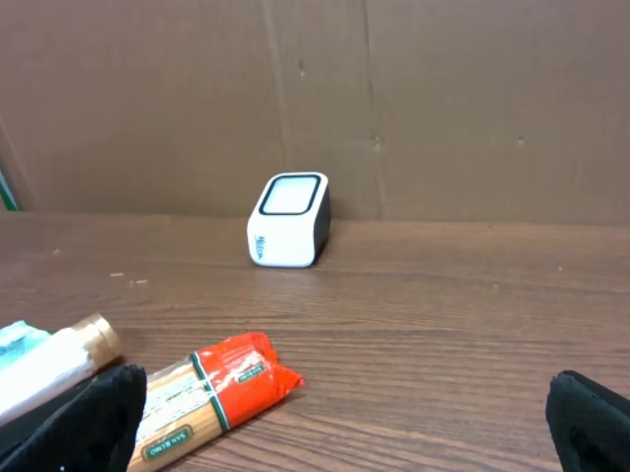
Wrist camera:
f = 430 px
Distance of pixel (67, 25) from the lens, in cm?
73.5
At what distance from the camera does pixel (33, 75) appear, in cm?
81.6
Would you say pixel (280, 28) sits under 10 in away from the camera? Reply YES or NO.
NO
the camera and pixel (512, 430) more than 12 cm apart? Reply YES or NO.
YES
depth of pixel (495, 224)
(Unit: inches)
22.9
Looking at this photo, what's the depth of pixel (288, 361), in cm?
38.9
